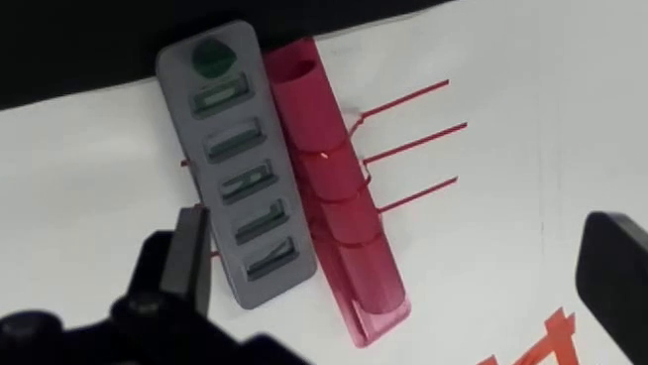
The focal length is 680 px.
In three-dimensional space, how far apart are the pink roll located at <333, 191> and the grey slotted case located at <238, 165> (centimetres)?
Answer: 5.2 cm
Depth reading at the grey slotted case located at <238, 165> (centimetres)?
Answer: 33.4 cm
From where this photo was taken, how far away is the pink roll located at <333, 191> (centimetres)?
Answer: 35.3 cm
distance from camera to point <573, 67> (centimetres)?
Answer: 45.2 cm
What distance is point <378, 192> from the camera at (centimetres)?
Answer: 40.0 cm
